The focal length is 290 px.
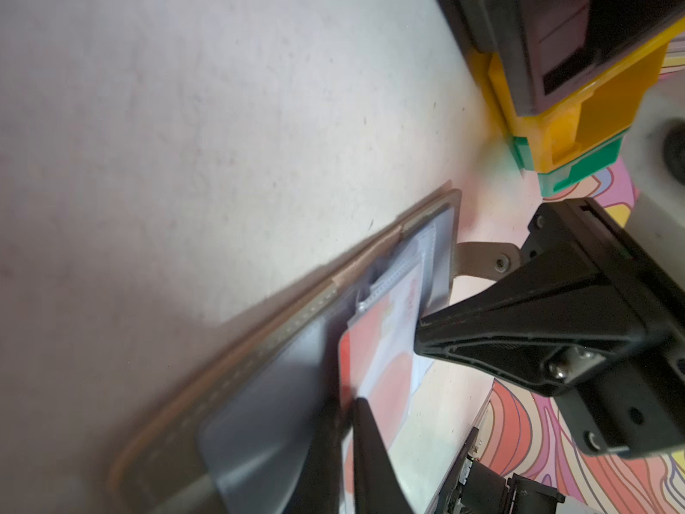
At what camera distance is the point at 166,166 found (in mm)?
46

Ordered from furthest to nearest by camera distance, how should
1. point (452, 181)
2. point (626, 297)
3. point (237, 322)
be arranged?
1. point (452, 181)
2. point (626, 297)
3. point (237, 322)

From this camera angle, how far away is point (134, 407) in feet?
0.173

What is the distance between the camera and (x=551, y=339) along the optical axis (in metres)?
0.117

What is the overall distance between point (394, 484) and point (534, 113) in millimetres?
143

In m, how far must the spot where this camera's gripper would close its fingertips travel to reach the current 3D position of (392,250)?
0.057

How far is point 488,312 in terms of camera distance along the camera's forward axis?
0.411 ft

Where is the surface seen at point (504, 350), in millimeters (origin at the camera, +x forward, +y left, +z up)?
(145, -82, -44)

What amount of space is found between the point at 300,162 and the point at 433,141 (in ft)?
0.251

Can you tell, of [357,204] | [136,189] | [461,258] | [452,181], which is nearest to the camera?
[136,189]

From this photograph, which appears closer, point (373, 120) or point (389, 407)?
point (373, 120)

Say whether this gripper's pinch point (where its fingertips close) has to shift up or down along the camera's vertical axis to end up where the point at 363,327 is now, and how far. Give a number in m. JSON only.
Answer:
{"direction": "up", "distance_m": 0.029}

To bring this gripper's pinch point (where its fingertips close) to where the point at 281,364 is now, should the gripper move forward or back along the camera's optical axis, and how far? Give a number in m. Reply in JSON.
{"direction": "back", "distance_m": 0.021}

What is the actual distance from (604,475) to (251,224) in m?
0.885

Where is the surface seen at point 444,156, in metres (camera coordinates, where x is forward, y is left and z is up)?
(0.134, -0.048, 0.044)

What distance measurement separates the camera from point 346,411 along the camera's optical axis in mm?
93

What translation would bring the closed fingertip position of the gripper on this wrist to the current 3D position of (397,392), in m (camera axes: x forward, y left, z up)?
(0.038, -0.025, -0.008)

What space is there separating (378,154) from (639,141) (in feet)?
0.285

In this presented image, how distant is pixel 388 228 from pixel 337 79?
5.3 cm

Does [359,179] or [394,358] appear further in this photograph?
[394,358]

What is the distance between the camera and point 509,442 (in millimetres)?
696

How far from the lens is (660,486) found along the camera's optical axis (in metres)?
0.544

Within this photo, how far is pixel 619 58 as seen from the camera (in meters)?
0.110

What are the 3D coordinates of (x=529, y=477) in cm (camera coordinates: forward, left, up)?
(67.0, -43.8, -48.1)

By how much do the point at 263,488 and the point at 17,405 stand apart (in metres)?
0.060

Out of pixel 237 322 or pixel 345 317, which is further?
pixel 345 317

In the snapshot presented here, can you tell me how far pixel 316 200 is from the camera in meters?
0.072
